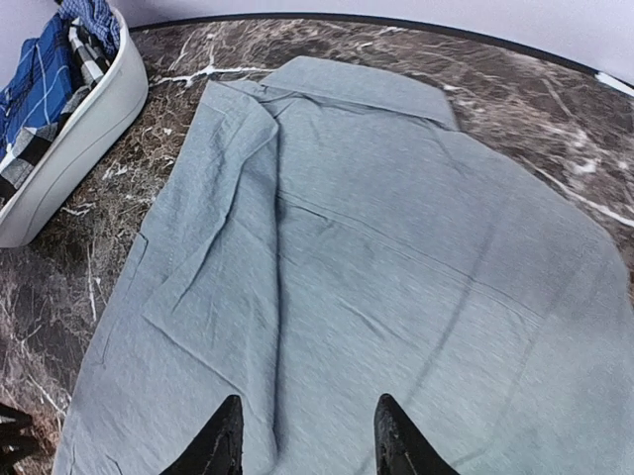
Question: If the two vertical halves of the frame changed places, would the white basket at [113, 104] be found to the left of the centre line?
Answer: No.

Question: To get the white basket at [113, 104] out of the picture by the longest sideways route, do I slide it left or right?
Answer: Right.

